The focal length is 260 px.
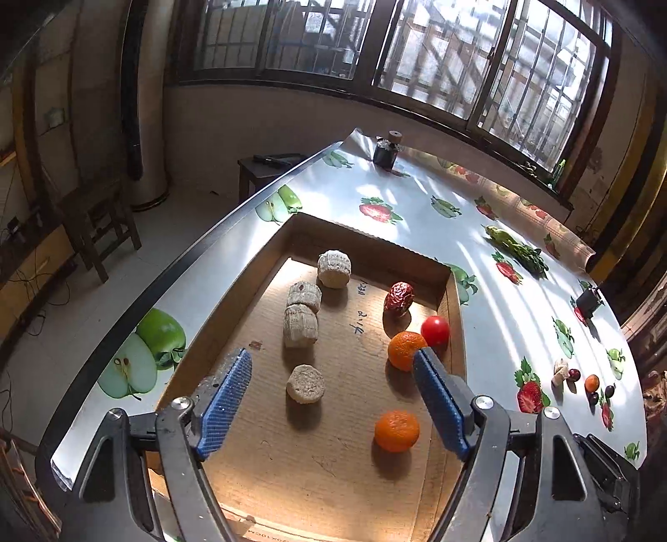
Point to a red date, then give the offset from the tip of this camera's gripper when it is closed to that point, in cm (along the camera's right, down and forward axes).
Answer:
(399, 295), offset (6.8, -2.0, 12.3)

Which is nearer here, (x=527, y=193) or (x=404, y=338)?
(x=404, y=338)

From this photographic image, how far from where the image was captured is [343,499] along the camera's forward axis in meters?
0.134

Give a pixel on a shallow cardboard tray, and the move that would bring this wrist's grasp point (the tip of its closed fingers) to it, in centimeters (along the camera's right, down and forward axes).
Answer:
(367,240), offset (4.1, -8.2, 16.4)

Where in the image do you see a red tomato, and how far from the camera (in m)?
(435,330), 0.235 m

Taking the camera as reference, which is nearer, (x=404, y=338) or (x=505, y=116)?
(x=404, y=338)

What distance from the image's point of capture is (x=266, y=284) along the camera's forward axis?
25.8 cm

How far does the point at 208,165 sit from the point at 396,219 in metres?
1.605

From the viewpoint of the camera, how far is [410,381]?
215mm

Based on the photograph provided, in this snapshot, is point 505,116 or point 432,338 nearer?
point 432,338

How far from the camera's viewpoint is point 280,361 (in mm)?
203

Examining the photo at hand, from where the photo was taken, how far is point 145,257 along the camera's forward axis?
114.5 cm

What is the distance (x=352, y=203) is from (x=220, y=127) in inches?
55.31

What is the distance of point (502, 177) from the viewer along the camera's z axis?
1.053 m

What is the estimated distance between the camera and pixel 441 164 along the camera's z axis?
617 mm

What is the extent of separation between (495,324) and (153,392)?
0.390 m

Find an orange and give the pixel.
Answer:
(591, 382)

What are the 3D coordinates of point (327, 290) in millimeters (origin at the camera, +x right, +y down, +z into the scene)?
(-6, 10, 267)

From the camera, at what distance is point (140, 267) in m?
1.096

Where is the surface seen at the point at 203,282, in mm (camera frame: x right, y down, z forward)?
(-122, 1, 221)

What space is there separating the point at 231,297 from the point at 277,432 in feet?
0.376
